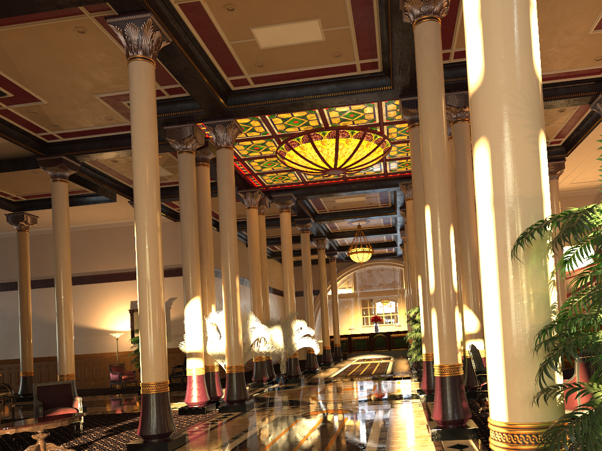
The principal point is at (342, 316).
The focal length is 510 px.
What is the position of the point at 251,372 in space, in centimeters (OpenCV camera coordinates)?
(-402, 250, 2302)

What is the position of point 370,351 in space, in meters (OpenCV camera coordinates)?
(1.68, 1.97, 28.79)

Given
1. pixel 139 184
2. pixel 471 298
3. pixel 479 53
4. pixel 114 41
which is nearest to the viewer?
pixel 479 53

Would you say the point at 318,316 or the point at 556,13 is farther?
the point at 318,316

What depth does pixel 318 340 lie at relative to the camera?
32153mm

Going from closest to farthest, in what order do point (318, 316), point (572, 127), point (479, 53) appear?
point (479, 53), point (572, 127), point (318, 316)

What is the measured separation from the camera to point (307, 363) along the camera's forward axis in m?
19.2

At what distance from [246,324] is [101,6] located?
6024 mm

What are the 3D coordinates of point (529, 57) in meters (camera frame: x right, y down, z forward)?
(0.87, -1.23, 2.41)

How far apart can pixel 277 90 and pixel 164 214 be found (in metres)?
9.29

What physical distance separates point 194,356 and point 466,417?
6058 millimetres

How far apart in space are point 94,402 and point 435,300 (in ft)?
36.8

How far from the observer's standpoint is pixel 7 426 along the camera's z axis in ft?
20.9

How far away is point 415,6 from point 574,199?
15414 millimetres

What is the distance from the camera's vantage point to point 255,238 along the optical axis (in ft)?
49.9

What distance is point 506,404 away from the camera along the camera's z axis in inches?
94.4

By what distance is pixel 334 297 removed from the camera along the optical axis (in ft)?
89.9

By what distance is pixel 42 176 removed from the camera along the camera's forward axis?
13762 millimetres

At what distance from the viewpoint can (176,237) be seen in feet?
63.2

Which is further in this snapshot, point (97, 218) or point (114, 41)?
point (97, 218)

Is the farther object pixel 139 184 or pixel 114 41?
pixel 114 41

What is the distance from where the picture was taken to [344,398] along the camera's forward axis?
36.4 ft

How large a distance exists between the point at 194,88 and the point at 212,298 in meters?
4.27
